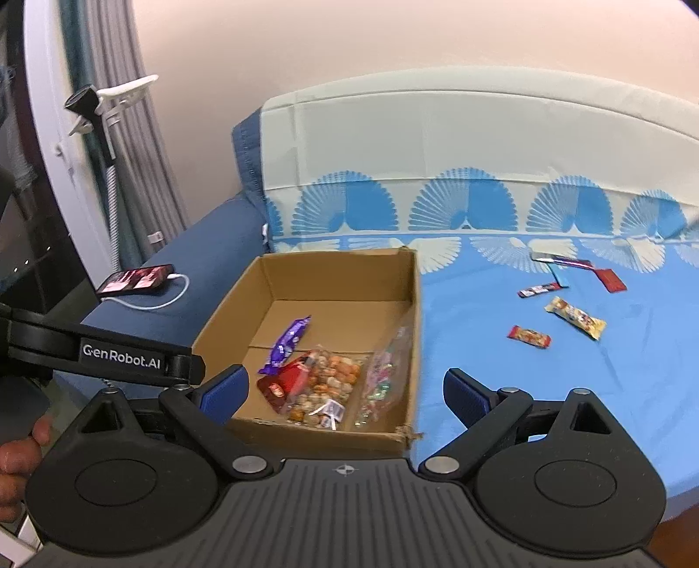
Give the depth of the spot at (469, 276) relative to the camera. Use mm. The estimated depth of the spot at (469, 276) from the camera is 638 millimeters.
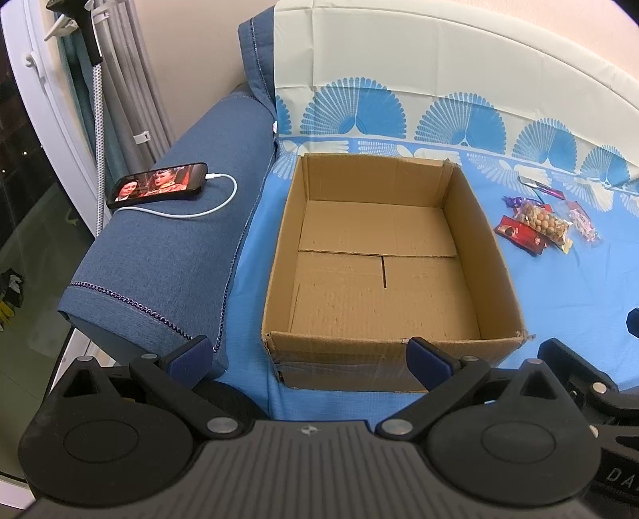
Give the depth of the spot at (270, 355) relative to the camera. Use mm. The estimated depth of the spot at (270, 355) from the camera is 296 millimeters.
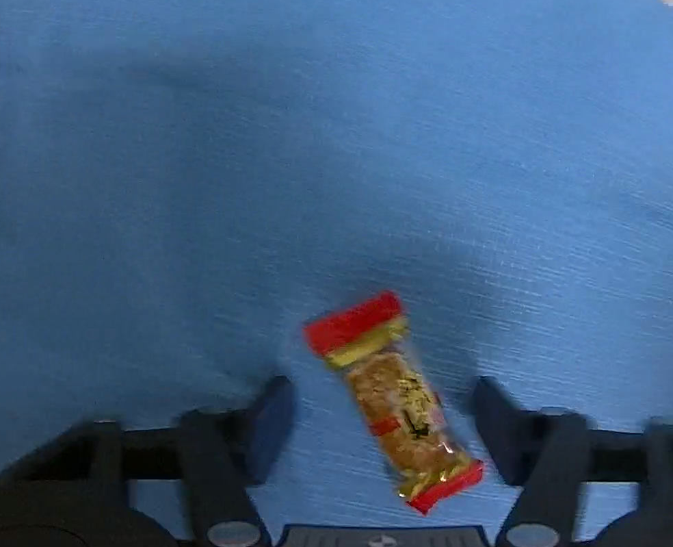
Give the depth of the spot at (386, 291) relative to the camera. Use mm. The estimated depth of the spot at (386, 291) from the camera is 162 millimeters.
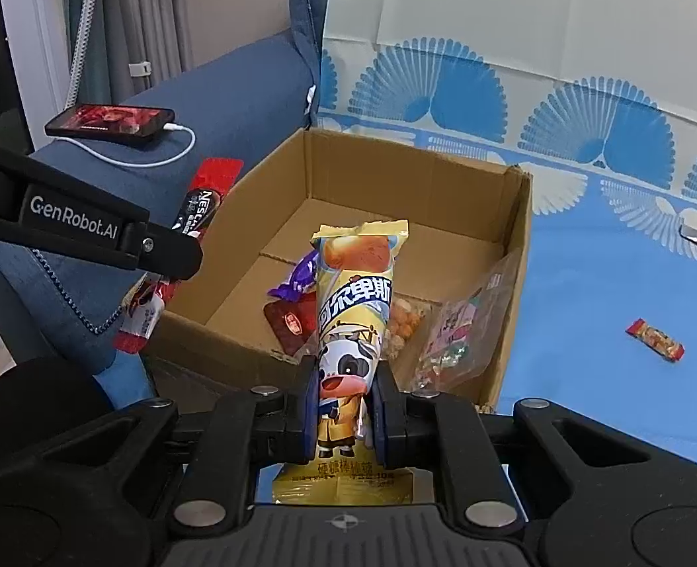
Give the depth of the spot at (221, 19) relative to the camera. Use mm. The estimated depth of the spot at (221, 19) from the camera is 1062 millimeters.
